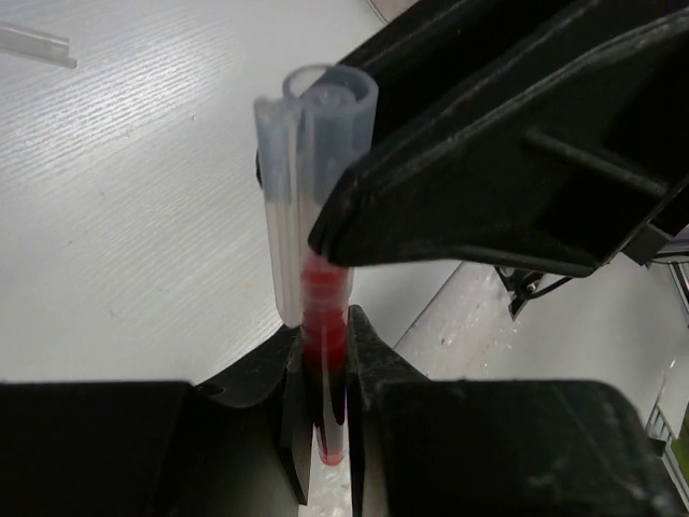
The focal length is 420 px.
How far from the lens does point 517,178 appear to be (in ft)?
0.22

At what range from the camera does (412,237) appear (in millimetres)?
57

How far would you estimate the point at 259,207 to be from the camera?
1.131ft

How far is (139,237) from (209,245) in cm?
4.9

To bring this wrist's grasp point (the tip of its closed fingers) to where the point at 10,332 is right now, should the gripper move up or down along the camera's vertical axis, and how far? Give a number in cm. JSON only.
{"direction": "down", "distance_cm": 2.4}

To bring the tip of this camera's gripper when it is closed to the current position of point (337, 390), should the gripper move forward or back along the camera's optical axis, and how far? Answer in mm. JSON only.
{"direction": "back", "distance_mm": 41}

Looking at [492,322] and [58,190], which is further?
[492,322]

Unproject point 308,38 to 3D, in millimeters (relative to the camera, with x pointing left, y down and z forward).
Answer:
(36, -208, 384)

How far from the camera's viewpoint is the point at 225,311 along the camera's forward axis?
1.055 ft

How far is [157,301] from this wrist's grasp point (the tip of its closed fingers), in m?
0.19

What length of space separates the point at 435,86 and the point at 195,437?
5.6cm

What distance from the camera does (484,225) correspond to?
0.07 metres

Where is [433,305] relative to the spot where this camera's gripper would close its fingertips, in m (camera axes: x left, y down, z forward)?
(-0.097, 0.027, 0.299)

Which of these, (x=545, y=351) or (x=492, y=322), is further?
(x=545, y=351)

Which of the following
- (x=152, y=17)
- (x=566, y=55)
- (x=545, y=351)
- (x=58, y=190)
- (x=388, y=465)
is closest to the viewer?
(x=388, y=465)

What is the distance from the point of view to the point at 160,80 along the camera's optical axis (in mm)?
307

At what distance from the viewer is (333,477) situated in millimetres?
362

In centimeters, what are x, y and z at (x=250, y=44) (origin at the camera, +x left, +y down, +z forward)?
(8.2, -18.4, 35.0)

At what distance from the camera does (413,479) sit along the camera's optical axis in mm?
30

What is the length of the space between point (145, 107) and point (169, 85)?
2.6 cm

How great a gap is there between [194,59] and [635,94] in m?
0.33

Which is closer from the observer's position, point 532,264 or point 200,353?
point 532,264

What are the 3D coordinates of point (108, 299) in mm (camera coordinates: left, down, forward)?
(159, 23, 277)

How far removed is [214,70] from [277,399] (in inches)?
13.04

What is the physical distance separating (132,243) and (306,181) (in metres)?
0.27

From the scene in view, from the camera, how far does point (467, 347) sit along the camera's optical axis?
47.4cm

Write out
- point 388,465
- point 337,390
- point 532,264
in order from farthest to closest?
point 337,390 > point 532,264 > point 388,465
